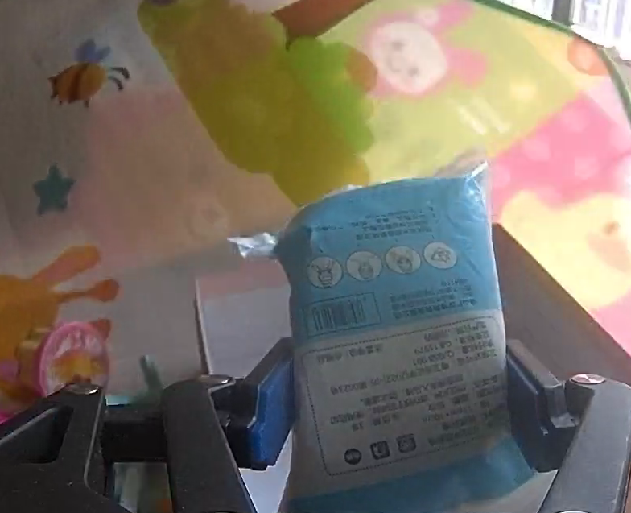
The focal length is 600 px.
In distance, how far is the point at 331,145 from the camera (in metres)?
0.489

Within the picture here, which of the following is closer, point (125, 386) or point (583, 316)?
point (583, 316)

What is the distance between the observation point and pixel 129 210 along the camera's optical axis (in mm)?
500

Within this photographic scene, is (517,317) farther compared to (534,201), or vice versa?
(534,201)

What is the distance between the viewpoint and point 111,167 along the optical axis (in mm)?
504

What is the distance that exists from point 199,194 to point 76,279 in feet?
0.411

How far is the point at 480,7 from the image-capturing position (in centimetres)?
51.5

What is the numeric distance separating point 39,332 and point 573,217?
0.405 metres

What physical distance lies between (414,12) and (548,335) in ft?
1.087

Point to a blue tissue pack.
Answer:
(399,312)

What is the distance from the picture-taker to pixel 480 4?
0.517 meters

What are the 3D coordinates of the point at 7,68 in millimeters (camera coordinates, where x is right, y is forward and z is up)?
(-317, 531, 180)

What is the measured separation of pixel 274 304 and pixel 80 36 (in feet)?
1.175

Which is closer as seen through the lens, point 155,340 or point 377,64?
point 155,340

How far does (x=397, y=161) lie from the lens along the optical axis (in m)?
0.482

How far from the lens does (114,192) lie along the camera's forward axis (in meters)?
0.503

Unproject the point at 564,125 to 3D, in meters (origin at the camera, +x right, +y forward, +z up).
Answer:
(0.209, 0.468, 0.110)

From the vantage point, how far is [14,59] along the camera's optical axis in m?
0.532
